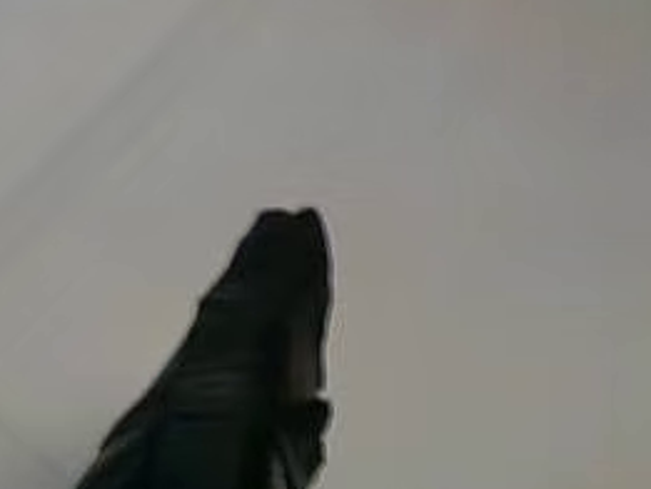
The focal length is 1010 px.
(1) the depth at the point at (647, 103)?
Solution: 30.7 inches
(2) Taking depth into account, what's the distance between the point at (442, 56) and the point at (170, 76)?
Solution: 8.4 inches
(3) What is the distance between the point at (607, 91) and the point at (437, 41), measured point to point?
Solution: 5.5 inches
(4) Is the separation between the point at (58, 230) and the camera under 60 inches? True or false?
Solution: True
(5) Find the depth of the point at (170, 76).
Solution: 31.2 inches
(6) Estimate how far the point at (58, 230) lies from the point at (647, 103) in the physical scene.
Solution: 18.0 inches
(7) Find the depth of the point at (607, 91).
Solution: 30.8 inches
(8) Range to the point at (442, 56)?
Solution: 31.1 inches
